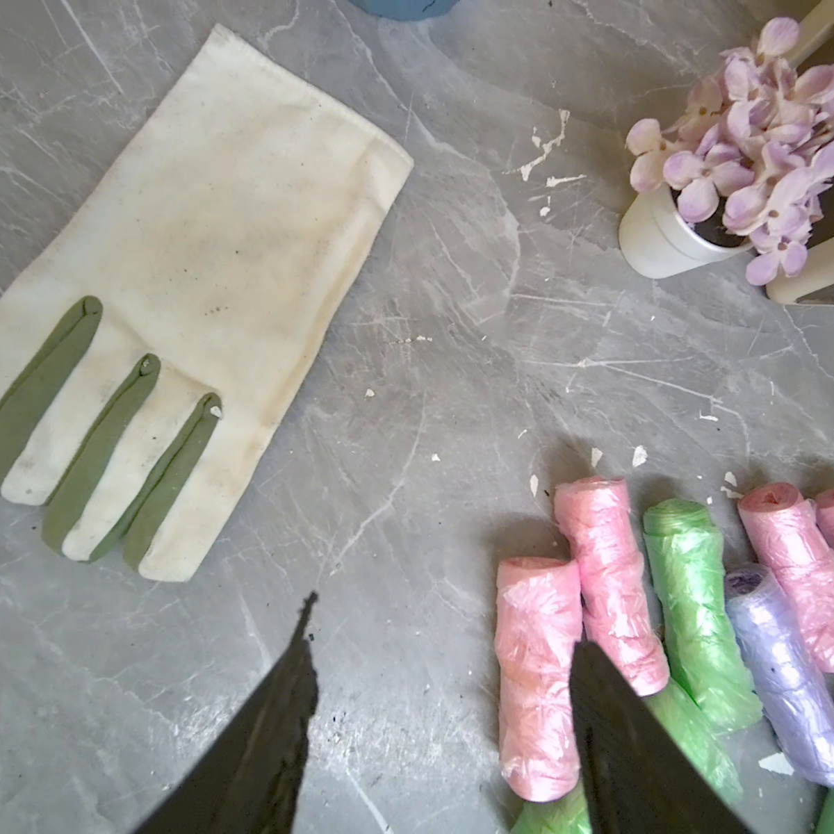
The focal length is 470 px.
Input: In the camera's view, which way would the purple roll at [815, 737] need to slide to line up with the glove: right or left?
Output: left
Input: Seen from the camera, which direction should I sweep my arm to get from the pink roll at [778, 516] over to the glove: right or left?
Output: left
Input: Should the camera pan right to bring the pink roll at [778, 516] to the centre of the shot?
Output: yes
